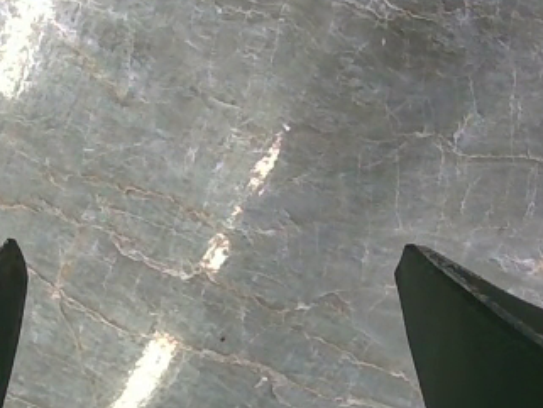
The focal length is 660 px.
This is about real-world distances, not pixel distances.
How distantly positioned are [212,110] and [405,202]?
0.272 feet

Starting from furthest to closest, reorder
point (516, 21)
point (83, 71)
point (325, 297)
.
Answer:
1. point (325, 297)
2. point (83, 71)
3. point (516, 21)

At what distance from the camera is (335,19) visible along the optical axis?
23.4cm

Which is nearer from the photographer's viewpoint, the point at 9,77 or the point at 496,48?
the point at 496,48

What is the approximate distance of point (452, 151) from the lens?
0.826 feet

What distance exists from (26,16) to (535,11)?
18.4cm

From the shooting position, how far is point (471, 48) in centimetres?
23.4

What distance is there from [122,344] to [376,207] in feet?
0.444

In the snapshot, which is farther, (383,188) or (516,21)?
(383,188)

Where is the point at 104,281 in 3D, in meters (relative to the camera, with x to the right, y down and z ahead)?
(-0.075, 0.035, 0.294)

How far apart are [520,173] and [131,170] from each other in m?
0.151

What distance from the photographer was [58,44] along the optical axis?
0.248 m

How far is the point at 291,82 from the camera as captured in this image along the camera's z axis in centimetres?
24.6

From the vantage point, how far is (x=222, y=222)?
27.5 cm

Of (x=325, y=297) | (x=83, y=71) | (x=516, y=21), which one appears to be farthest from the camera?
(x=325, y=297)

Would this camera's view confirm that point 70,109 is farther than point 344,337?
No

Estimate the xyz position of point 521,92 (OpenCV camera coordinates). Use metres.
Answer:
(0.089, -0.040, 0.240)

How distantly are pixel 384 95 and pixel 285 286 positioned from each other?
3.64 inches

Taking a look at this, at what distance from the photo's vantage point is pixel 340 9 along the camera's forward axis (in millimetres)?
232

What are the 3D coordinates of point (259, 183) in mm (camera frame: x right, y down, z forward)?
(-5, -8, 265)

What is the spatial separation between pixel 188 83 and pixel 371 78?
68 mm

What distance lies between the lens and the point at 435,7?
22.9cm

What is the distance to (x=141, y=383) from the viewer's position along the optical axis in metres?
0.318
